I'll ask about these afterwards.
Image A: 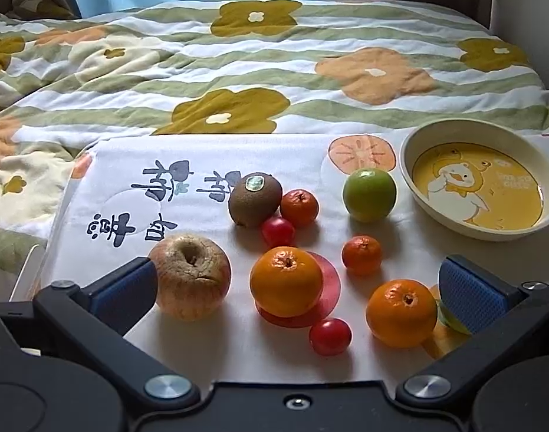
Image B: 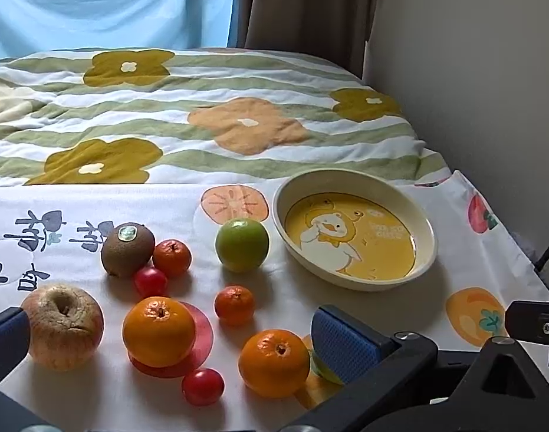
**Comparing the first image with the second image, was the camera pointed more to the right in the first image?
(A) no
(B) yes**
A

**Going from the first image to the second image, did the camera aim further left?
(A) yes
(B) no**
B

